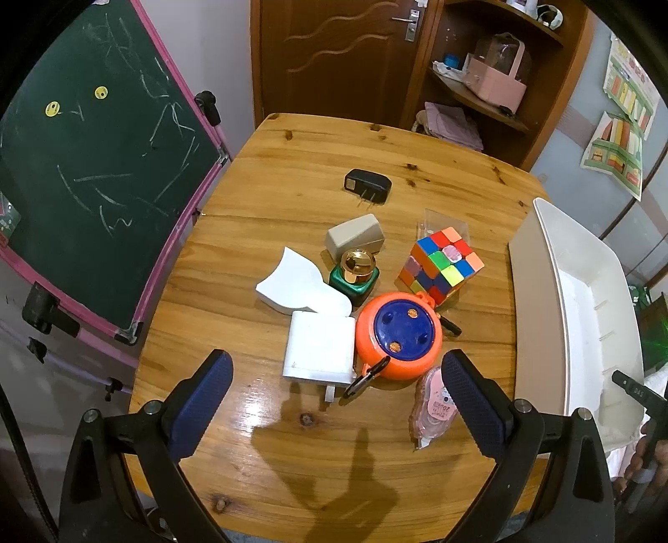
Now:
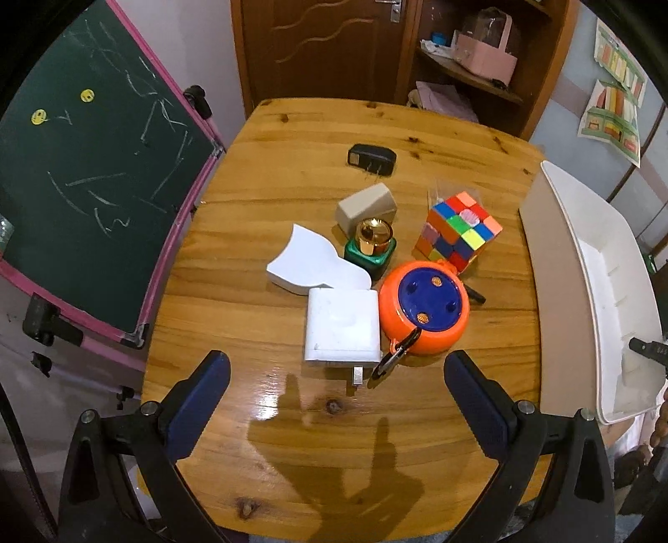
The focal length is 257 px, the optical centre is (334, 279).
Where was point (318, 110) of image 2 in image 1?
[322, 129]
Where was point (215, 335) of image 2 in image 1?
[203, 343]
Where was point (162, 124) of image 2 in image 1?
[170, 128]
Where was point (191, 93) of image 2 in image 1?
[202, 99]
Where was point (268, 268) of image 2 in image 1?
[257, 287]
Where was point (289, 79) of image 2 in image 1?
[300, 90]
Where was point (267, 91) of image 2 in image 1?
[277, 101]
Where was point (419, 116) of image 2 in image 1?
[420, 142]
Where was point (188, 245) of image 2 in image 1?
[185, 256]
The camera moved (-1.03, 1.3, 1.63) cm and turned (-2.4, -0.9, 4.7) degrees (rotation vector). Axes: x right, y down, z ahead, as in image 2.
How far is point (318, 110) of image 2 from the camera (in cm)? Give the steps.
Same point in image 1: (322, 129)
Lens distortion: too large to triangulate
Depth: about 40.5 cm
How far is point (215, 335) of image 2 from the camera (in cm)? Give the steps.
Same point in image 1: (203, 343)
Lens distortion: too large to triangulate
Depth: about 20.5 cm
